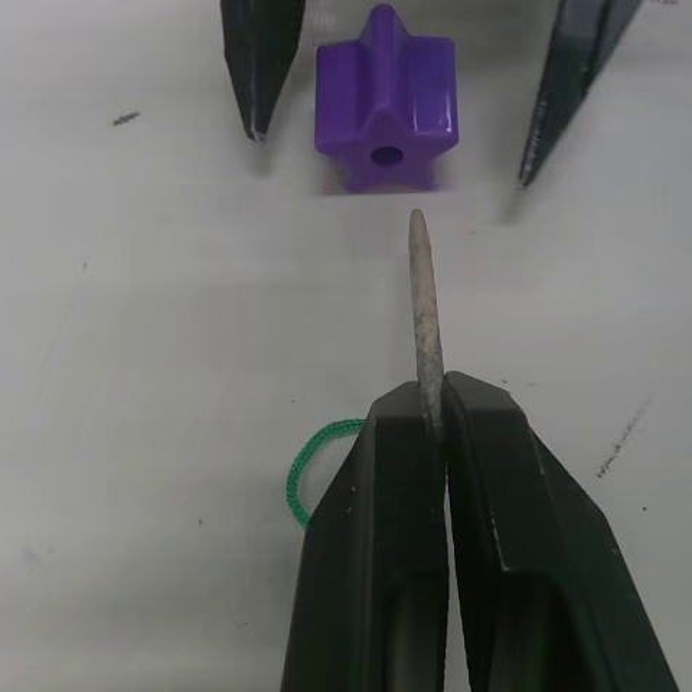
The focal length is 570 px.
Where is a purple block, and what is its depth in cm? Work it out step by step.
Pixel: (388, 82)
Edges: (316, 100), (454, 94)
Apparent size = √((454 - 316)² + (100 - 94)²) = 138 px
Physical size ≈ 3.0 cm
Depth = focal length · physical size / apparent size = 570 · 3.0 / 138 = 12.4 cm
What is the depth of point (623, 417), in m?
0.117
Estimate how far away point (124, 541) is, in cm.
11.2
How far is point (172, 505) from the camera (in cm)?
11.4
